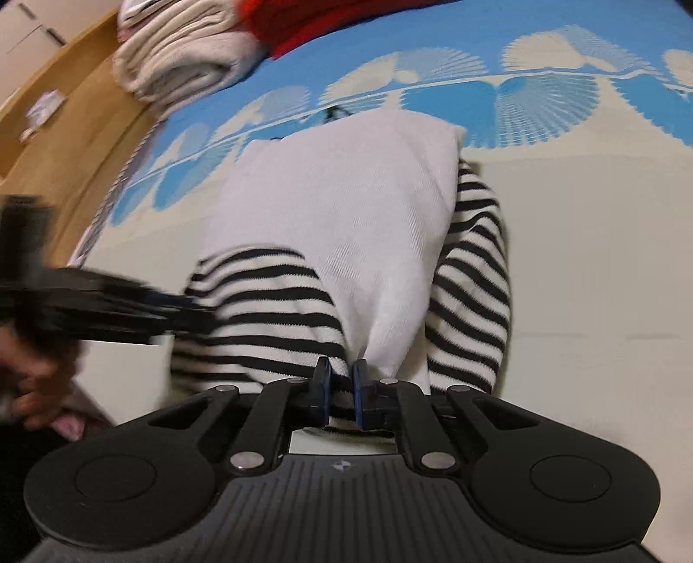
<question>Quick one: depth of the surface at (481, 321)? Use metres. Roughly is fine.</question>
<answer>About 0.19 m</answer>
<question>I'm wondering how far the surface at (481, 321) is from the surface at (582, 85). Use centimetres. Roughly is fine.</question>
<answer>About 35 cm</answer>
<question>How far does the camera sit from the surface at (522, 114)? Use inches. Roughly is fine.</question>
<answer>About 11 in</answer>
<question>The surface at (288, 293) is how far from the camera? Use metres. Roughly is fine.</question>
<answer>About 0.20 m</answer>
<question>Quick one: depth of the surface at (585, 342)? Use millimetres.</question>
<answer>About 169 mm</answer>
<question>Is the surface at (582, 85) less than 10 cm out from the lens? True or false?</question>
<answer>False</answer>
